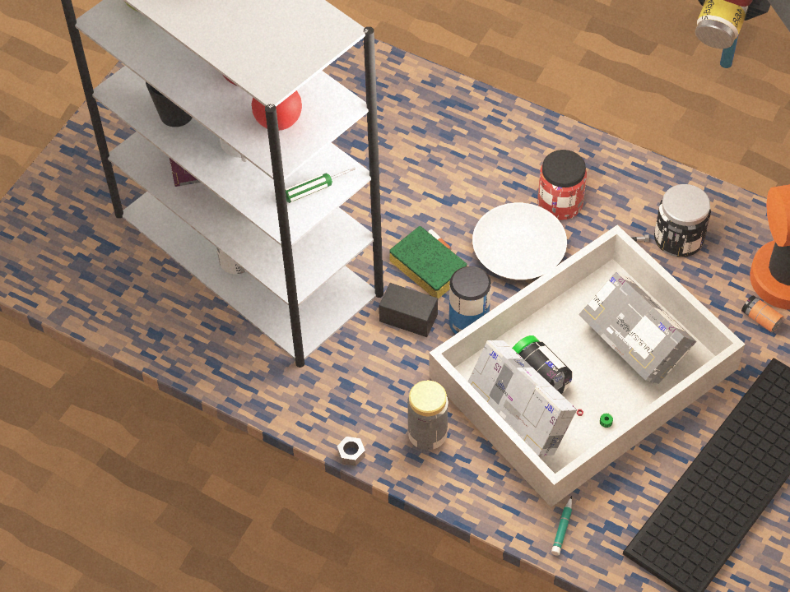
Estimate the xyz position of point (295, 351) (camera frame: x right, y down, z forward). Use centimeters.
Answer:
(-16.1, 8.9, 275.7)

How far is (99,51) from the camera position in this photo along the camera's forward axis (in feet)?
13.307

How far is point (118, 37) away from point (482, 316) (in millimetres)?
720

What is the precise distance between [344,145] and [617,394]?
2.247 feet

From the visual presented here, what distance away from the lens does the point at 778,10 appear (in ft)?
8.447

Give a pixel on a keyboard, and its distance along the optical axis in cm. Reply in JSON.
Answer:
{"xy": [721, 489], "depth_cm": 263.9}

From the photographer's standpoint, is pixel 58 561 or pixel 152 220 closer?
pixel 152 220

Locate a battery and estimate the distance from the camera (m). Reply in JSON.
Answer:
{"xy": [762, 313], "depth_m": 2.801}

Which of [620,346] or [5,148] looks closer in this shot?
[620,346]

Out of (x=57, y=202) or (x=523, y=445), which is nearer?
(x=523, y=445)

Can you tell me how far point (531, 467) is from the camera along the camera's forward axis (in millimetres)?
2623

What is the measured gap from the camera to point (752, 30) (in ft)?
13.329

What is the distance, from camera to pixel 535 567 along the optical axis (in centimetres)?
259.2

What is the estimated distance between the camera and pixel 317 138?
243.7 centimetres

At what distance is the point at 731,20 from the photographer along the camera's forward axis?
2.946 meters

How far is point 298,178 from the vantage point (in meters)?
2.600

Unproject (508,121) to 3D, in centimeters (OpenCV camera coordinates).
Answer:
(20.3, -31.3, 307.4)

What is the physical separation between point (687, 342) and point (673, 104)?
52.67 inches

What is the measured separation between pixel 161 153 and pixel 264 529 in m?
0.876
